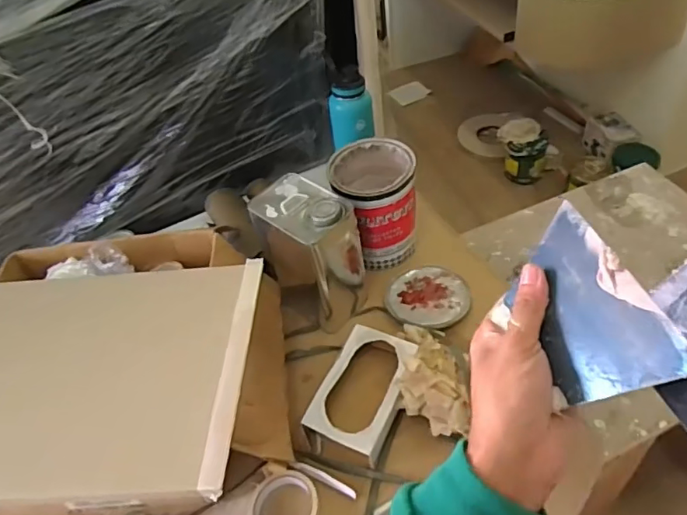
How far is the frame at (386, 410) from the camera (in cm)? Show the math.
Endpoints: (386, 333), (337, 443)
Physical span ~ 19.0 cm
Span in pixels = sqrt((386 - 337)**2 + (443 - 333)**2) = 120 px
Focal length ~ 530 px
Depth = focal length * physical span / span in pixels = 530 * 19.0 / 120 = 83.9 cm
